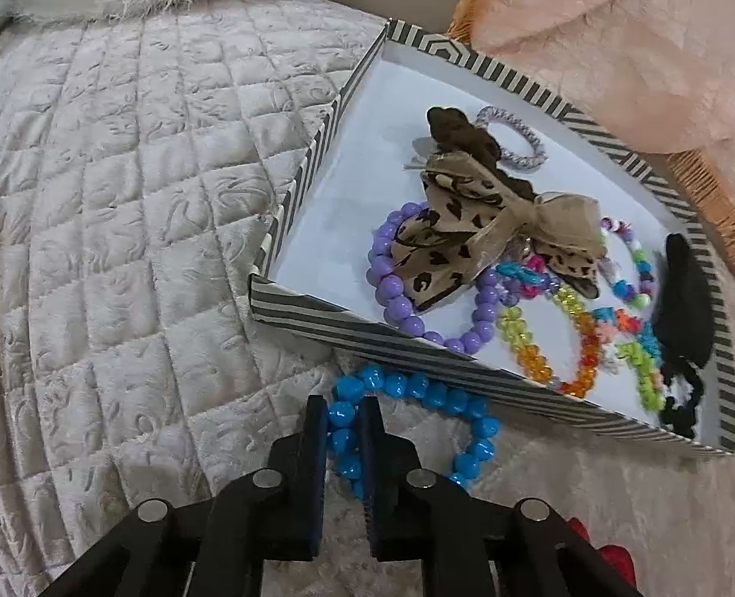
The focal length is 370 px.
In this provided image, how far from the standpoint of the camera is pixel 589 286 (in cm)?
18.6

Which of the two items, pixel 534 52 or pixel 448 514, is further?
pixel 534 52

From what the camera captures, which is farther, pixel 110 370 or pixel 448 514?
pixel 110 370

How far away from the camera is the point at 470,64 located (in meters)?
0.223

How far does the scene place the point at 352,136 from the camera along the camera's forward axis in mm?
186

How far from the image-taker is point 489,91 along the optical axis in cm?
23.6

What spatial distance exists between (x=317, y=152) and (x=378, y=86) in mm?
114

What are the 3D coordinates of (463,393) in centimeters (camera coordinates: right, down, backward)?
(3.7, 3.6, -13.6)

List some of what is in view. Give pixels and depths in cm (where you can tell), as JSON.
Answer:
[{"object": "black hair tie", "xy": [683, 300]}, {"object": "leopard-print bow", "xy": [471, 227], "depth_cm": 13.7}, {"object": "peach blanket", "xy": [643, 49]}, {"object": "purple bead bracelet", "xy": [392, 281]}, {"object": "blue bead bracelet", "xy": [423, 408]}]

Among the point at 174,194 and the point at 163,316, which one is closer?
the point at 163,316

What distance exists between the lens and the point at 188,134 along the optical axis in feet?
0.545

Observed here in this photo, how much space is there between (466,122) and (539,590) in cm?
19.5

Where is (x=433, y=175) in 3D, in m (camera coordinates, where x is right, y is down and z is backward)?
(0.026, -0.048, -0.138)

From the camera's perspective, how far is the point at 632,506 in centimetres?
14.5

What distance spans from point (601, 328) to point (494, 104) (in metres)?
0.181

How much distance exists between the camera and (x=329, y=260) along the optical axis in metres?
0.152

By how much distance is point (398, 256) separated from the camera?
5.67 inches

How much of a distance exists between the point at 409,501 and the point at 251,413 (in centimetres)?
6.7
